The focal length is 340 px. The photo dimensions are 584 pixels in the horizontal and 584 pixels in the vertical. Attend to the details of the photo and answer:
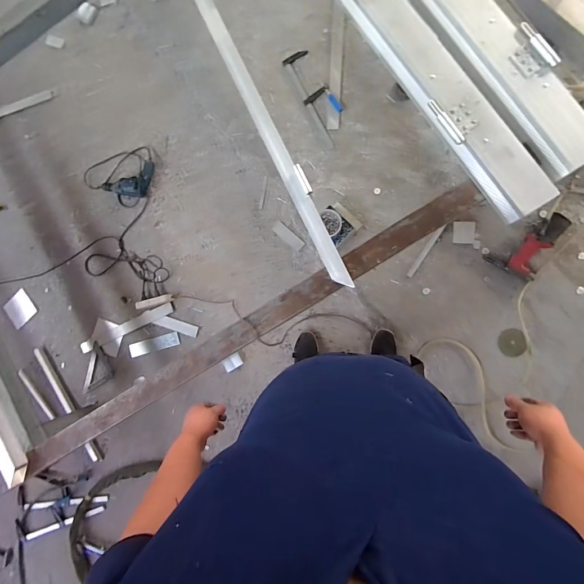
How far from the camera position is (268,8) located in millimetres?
1591

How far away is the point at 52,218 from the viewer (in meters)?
1.689

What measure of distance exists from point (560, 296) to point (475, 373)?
1.509 ft

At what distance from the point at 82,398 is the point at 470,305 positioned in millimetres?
1763

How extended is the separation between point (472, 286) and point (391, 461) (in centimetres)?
130.4

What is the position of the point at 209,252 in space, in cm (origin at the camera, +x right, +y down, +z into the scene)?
(-38.4, -18.1, 156.0)

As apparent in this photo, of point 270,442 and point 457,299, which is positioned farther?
point 457,299

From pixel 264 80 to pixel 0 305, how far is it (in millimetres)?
1652

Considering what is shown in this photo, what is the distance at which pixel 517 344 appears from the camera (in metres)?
1.340

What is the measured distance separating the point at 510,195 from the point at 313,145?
2.928ft

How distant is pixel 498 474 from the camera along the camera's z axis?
0.940 feet

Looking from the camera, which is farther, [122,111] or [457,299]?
[122,111]

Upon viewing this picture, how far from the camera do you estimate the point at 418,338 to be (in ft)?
4.694

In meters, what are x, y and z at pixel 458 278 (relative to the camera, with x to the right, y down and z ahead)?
(0.696, -0.058, 1.407)

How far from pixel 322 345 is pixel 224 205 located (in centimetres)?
78.1

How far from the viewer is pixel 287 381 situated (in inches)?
18.40

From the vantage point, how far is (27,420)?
1.270m

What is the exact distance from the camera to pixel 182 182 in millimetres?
1602

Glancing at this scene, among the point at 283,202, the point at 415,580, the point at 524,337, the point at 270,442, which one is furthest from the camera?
the point at 283,202

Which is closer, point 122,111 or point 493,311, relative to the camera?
point 493,311

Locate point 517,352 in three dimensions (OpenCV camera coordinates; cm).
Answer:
(90.2, 24.2, 134.6)

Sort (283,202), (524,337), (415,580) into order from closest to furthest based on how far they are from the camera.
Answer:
(415,580), (524,337), (283,202)

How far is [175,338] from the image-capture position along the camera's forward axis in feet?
5.067
